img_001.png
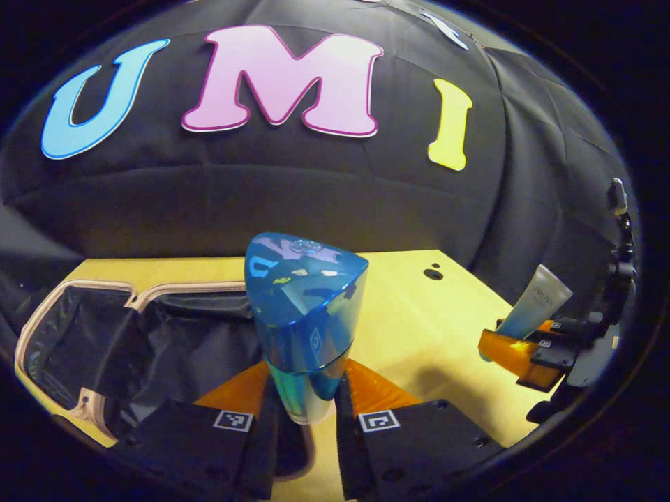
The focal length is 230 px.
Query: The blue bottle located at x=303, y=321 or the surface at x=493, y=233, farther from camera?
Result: The surface at x=493, y=233
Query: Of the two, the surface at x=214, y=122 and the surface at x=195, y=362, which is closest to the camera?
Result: The surface at x=195, y=362
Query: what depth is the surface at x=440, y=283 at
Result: 49.3 cm
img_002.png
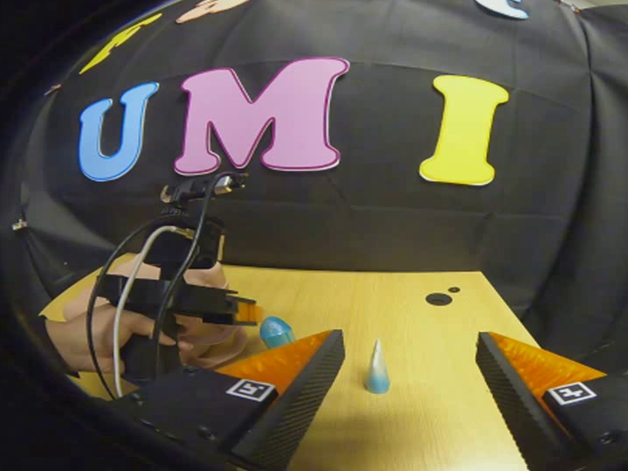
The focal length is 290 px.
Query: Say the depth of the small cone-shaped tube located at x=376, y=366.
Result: 28.9 cm
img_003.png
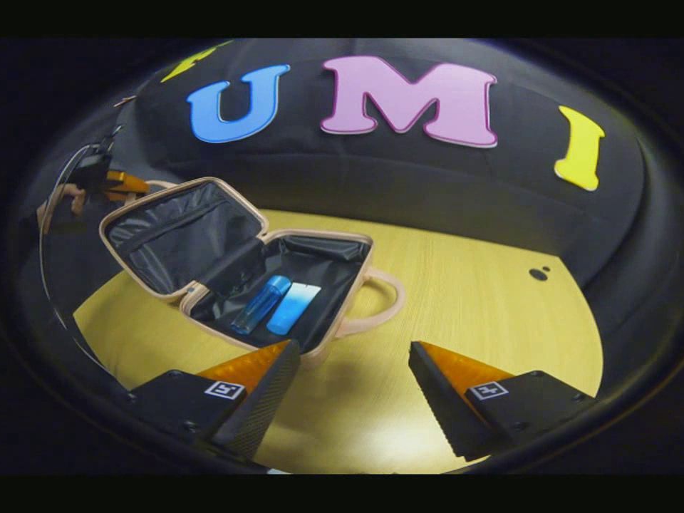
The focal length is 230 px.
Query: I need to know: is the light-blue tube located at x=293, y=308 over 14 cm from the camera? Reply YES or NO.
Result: YES
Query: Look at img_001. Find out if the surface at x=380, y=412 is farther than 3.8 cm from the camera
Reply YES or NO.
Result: YES
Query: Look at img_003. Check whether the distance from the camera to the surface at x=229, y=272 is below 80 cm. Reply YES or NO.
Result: YES
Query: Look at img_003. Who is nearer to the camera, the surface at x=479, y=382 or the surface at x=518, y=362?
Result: The surface at x=479, y=382
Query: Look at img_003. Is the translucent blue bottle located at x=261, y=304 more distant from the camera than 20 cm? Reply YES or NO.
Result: YES
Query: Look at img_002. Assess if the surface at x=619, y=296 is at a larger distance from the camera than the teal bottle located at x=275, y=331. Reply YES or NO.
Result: YES
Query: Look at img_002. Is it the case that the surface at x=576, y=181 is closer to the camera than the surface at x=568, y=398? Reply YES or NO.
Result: NO
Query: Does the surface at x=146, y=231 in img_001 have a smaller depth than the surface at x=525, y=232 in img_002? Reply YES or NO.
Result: YES
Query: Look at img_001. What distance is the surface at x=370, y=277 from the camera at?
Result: 48.0 cm
